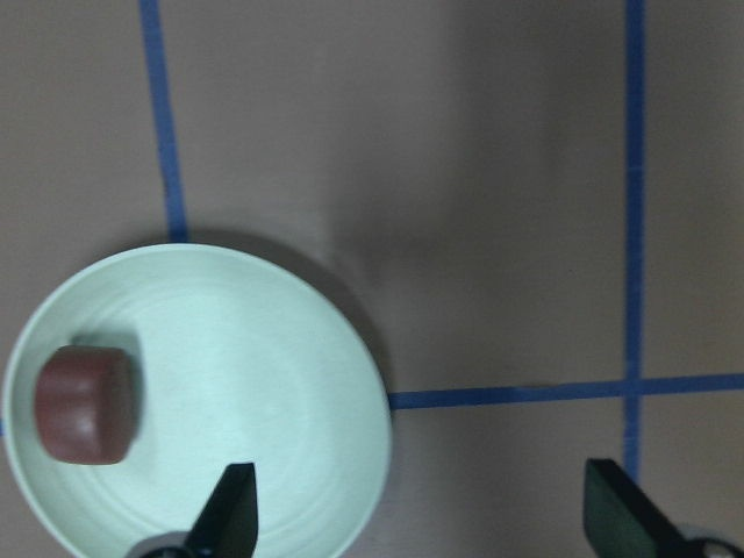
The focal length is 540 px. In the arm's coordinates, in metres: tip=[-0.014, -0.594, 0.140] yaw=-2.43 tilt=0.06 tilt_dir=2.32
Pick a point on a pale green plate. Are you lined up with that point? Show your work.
Pale green plate: at (257, 371)
Spot straight below the gripper: (396, 342)
Gap right in the image ≈ -0.078 m
Gap up in the image ≈ -0.015 m
Image right, in the arm's axes = (cos(yaw), sin(yaw)) = (cos(-2.43), sin(-2.43)) = (-0.757, -0.653)
Image up, in the arm's axes = (-sin(yaw), cos(yaw)) = (0.653, -0.757)
Move = gap right · image right + gap up · image up = -0.078 · (-0.757, -0.653) + (-0.015) · (0.653, -0.757) = (0.049, 0.062) m
Goal = tip + move = (-0.014, -0.594) + (0.049, 0.062) = (0.035, -0.532) m
Distance to move = √(0.049² + 0.062²) = 0.079 m
Lined up (within 0.02 m)? 0.079 ≥ 0.02, so no
